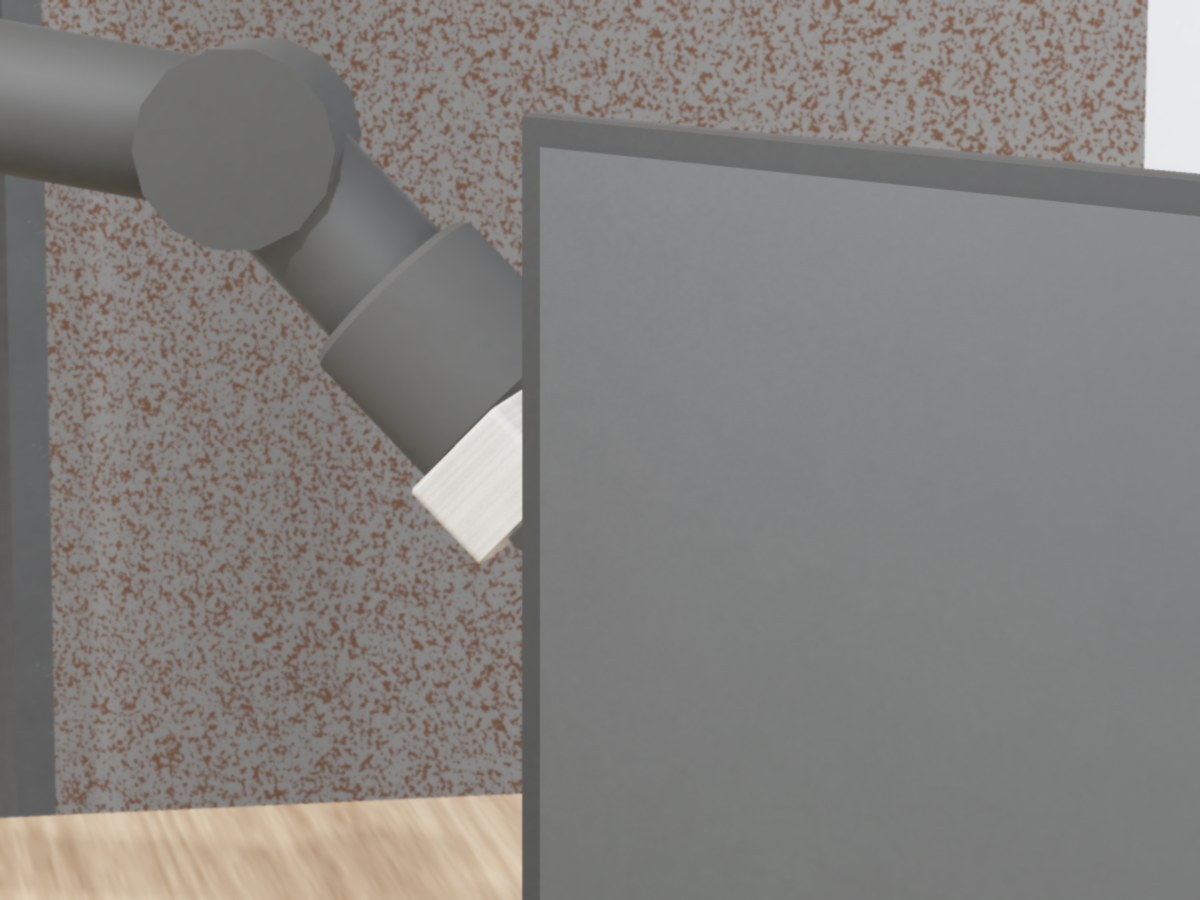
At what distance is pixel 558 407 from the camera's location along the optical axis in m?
1.13

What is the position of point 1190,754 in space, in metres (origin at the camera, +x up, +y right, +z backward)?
(-0.071, 0.138, -0.948)

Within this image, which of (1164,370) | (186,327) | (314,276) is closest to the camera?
(1164,370)

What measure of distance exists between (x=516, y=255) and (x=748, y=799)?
2.98 m

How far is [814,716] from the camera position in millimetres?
1054

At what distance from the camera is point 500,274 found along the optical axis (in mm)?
1371

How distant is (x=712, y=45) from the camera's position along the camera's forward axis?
389.9 cm

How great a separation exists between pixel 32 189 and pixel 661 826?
2380 millimetres

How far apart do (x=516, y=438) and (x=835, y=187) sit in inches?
12.30

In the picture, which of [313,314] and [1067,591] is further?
[313,314]

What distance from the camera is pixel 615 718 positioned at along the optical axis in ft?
3.68

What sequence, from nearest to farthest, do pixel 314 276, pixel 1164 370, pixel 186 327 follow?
pixel 1164 370 → pixel 314 276 → pixel 186 327

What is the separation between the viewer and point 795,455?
1.05m

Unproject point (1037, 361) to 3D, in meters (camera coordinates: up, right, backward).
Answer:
(0.021, 0.105, -0.976)

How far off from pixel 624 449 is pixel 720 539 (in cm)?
4.5

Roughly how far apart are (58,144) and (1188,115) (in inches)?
32.60

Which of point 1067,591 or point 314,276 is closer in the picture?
point 1067,591

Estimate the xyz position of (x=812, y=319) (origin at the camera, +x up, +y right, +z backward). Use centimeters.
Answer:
(3.3, 5.4, -104.0)

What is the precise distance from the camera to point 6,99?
1.36m

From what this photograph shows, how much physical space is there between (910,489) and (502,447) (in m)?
0.33

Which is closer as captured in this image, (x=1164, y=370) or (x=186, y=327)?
(x=1164, y=370)

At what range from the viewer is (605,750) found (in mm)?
1126

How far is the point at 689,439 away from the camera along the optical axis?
3.556ft
